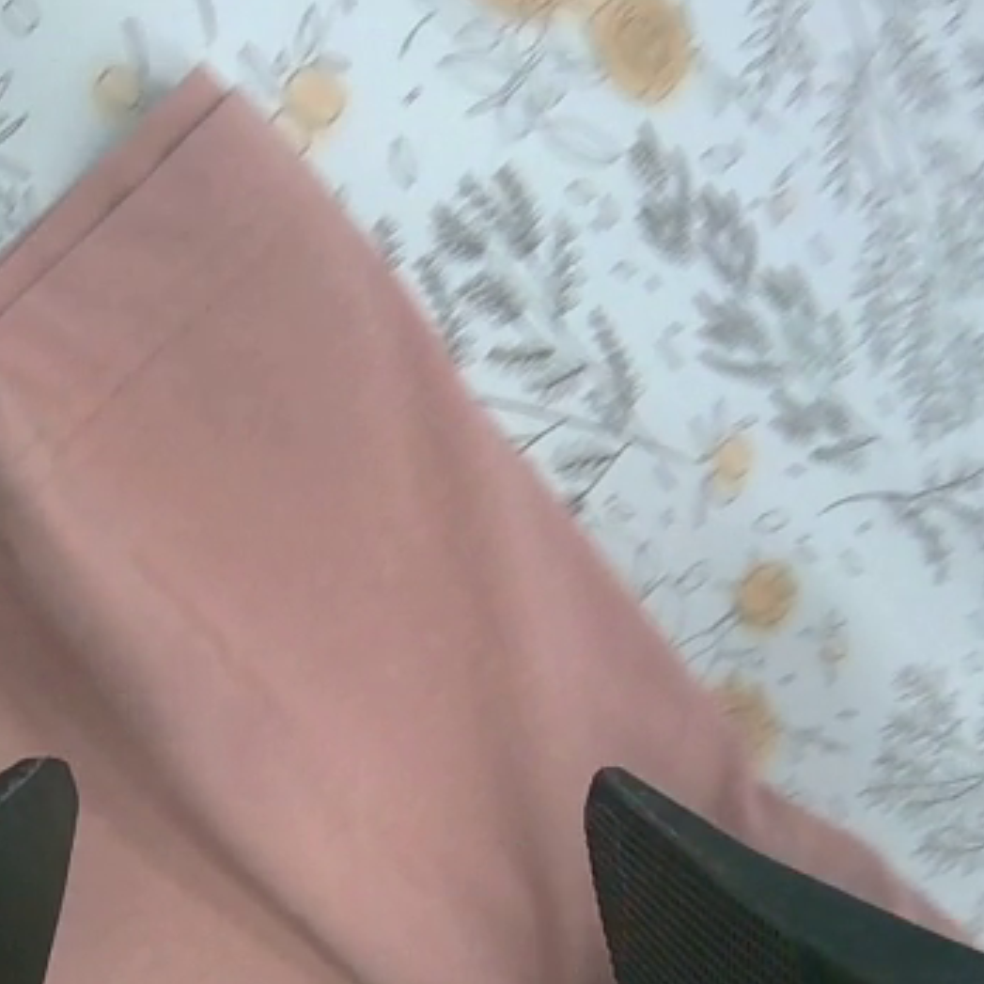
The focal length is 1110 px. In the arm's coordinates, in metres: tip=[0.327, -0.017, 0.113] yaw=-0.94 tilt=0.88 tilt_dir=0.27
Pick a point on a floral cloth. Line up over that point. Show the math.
Floral cloth: pixel (844, 280)
Where the gripper would land: (153, 711)
Gap right in the image: about 0.188 m
Gap up in the image: about 0.109 m
Image right, in the arm's axes = (cos(yaw), sin(yaw)) = (cos(-0.94), sin(-0.94)) = (0.590, -0.808)
Image up, in the arm's axes = (-sin(yaw), cos(yaw)) = (0.808, 0.590)
Move = gap right * image right + gap up * image up = 0.188 * (0.590, -0.808) + 0.109 * (0.808, 0.590) = (0.199, -0.088) m
New position = tip + move = (0.327, -0.017) + (0.199, -0.088) = (0.526, -0.105) m
Length of the move = sqrt(0.199^2 + (-0.088)^2) = 0.218 m
Lined up to begin with (within 0.02 m)? 0.218 >= 0.02, so no
